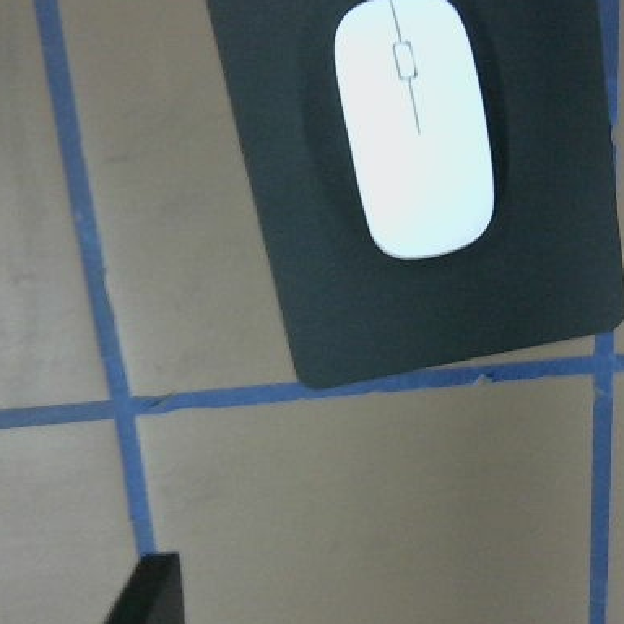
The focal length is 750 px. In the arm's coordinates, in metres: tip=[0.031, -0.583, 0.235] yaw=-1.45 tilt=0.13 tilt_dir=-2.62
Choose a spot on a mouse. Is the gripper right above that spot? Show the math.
Mouse: at (403, 54)
Where the gripper would land: (352, 312)
Gap right in the image ≈ 0.025 m
Gap up in the image ≈ 0.125 m
Image right, in the arm's axes = (cos(yaw), sin(yaw)) = (cos(-1.45), sin(-1.45)) = (0.121, -0.993)
Image up, in the arm's axes = (-sin(yaw), cos(yaw)) = (0.993, 0.121)
Move = gap right × image right + gap up × image up = 0.025 × (0.121, -0.993) + 0.125 × (0.993, 0.121) = (0.127, -0.010) m
Goal = tip + move = (0.031, -0.583) + (0.127, -0.010) = (0.158, -0.593) m
Length of the move = √(0.127² + (-0.010)²) = 0.127 m
Lined up (within 0.02 m)? 0.127 ≥ 0.02, so no
